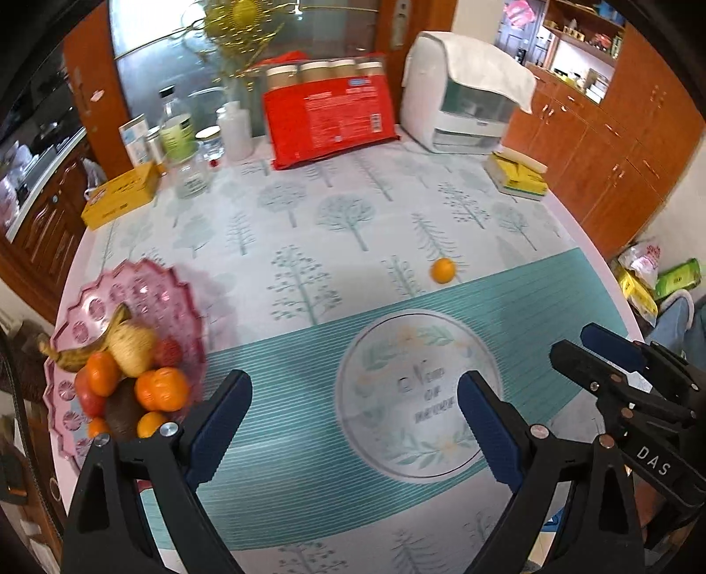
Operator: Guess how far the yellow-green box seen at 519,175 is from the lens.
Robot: About 457 millimetres from the camera.
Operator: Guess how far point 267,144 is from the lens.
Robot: About 518 millimetres from the camera.
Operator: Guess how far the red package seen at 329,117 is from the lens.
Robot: About 421 millimetres from the camera.
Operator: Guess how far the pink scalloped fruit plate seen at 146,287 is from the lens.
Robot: About 265 millimetres from the camera.
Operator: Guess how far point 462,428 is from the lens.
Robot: About 262 millimetres from the camera.
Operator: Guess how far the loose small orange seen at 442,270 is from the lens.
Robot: About 335 millimetres from the camera.
